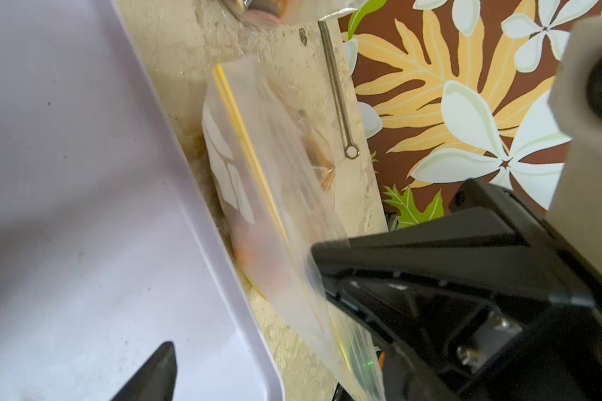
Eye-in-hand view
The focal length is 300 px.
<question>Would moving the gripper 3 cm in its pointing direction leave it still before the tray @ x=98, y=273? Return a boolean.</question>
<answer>True</answer>
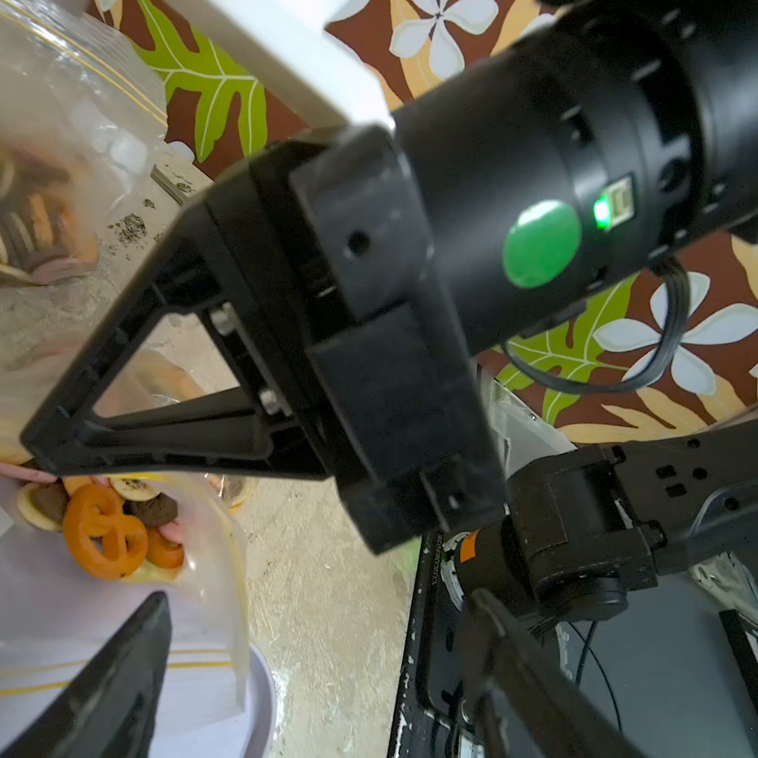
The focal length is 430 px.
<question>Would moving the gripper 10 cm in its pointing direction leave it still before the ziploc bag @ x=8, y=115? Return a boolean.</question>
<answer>True</answer>
